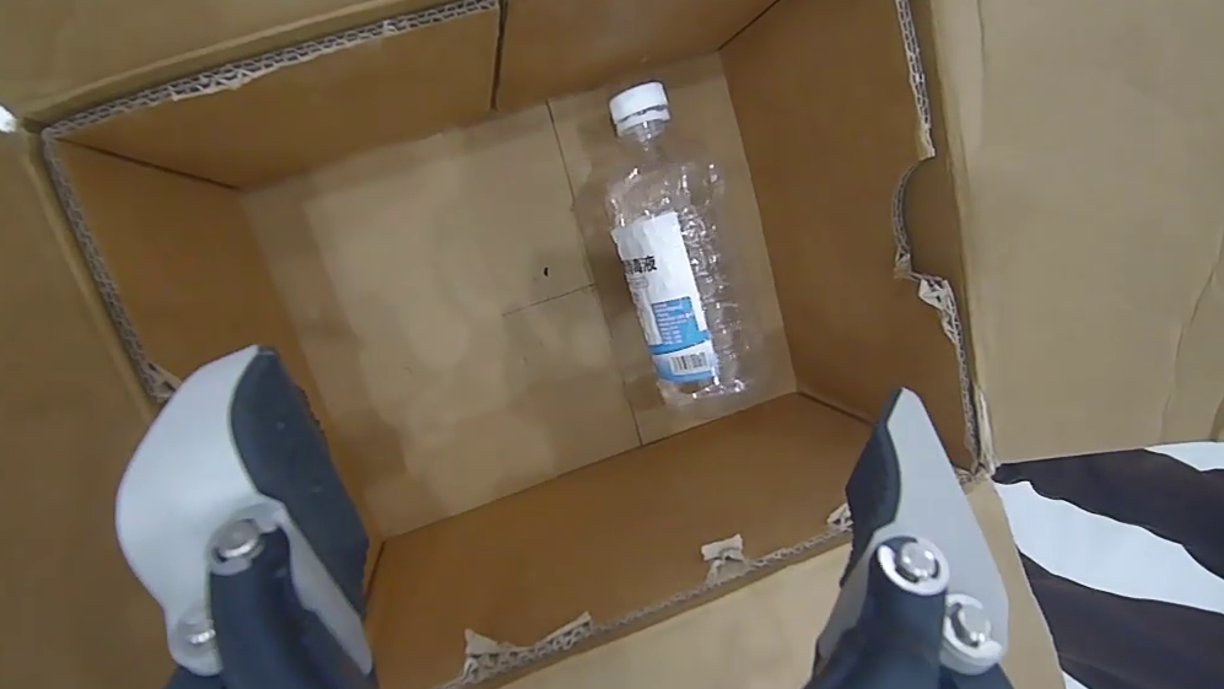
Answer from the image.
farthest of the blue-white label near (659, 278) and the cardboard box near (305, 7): blue-white label
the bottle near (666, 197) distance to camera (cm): 31
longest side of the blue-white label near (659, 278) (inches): 4
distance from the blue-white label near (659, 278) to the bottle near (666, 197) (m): 0.04
